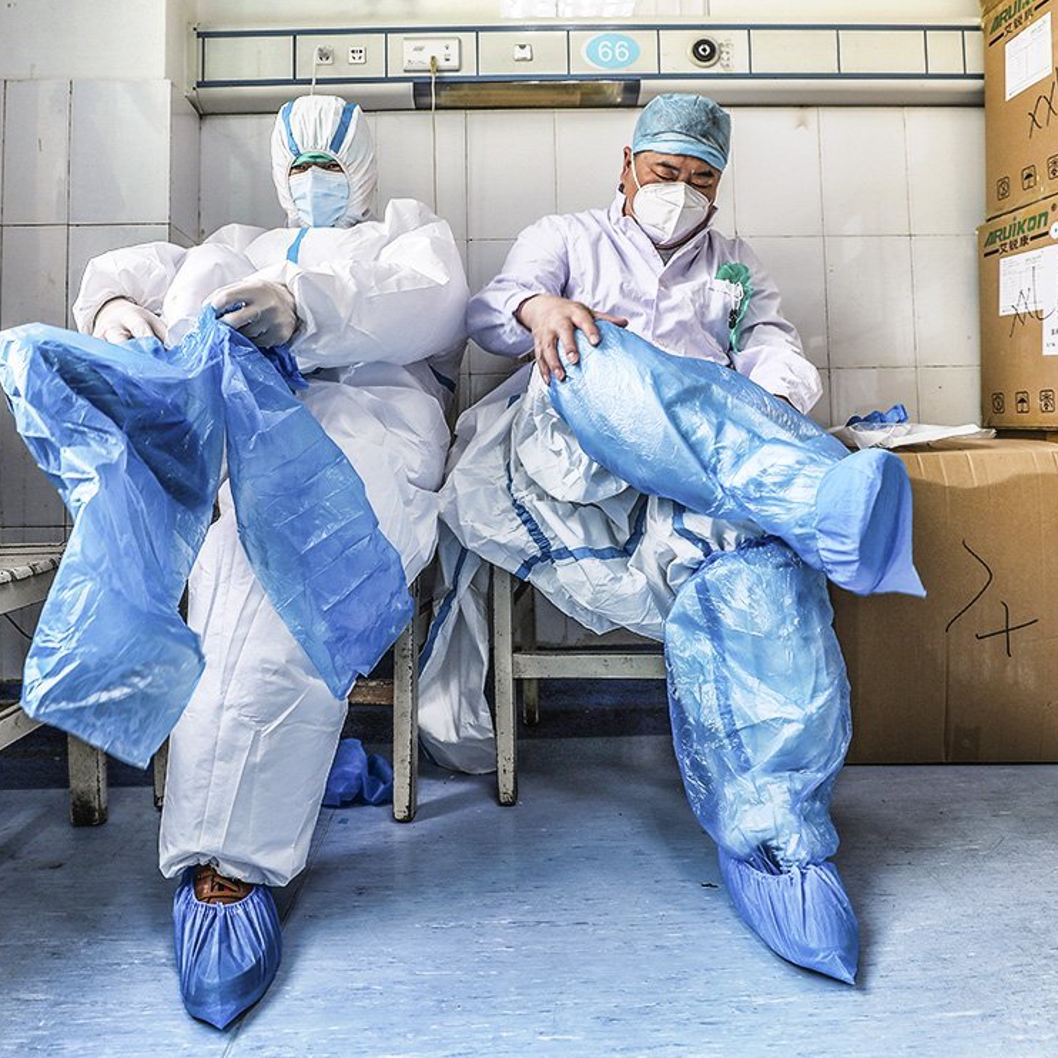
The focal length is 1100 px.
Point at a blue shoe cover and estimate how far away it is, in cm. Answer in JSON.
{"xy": [224, 951], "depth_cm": 128.0}
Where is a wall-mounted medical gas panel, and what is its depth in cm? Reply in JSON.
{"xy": [589, 67], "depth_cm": 229.6}
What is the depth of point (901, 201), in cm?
239.5
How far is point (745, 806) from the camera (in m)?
1.45
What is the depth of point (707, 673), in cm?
150.2
